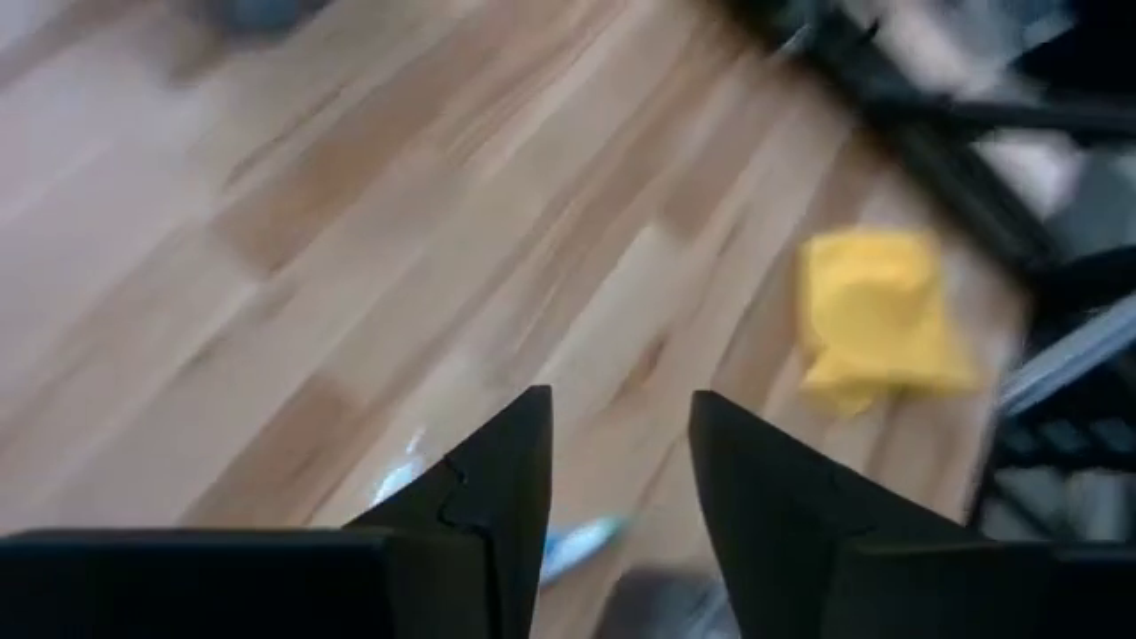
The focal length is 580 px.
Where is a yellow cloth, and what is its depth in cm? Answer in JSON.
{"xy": [877, 334], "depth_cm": 38.6}
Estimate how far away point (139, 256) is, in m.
0.257
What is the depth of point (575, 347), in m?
0.328
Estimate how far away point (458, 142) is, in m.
0.327
